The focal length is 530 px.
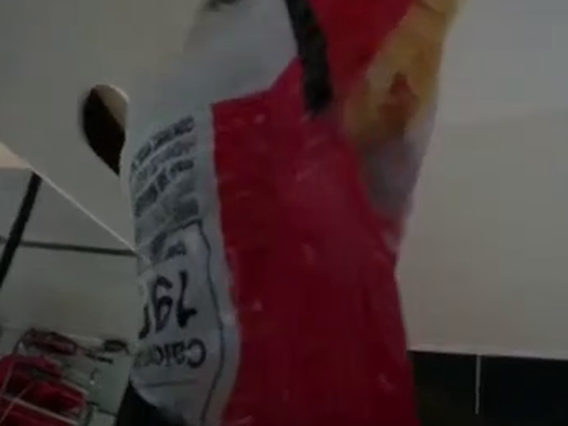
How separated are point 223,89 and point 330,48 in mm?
16

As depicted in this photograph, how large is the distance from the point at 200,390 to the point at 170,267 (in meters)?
0.018

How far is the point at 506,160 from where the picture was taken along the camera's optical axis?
0.703 ft

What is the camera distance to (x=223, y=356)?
0.064 m

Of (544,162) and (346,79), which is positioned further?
(544,162)

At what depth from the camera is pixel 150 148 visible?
0.082 meters

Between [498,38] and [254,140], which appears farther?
[498,38]

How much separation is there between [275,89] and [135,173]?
25 mm

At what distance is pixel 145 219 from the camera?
0.078 m

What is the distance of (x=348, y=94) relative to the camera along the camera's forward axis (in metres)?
0.076

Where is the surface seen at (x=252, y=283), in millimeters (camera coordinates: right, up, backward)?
(-4, -9, -66)

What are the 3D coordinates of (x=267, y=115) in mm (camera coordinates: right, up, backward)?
(-2, 13, -76)

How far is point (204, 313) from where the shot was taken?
68 mm

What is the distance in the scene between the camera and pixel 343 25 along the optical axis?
0.080m

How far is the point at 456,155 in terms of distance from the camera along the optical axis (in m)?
0.218

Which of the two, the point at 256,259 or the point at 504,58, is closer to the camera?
the point at 256,259
